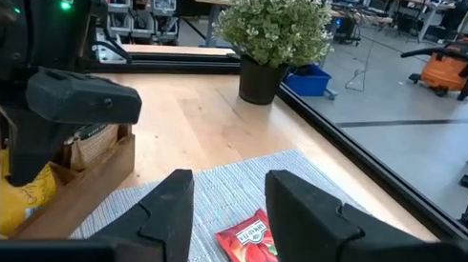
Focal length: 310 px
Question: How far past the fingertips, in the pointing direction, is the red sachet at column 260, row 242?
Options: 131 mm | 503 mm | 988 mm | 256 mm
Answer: 131 mm

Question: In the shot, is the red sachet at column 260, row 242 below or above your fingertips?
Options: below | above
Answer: below

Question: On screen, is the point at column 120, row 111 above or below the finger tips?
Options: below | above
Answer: above

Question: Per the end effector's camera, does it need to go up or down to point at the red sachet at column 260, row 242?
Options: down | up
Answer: down

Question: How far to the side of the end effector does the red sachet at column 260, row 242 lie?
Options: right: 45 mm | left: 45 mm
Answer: right: 45 mm

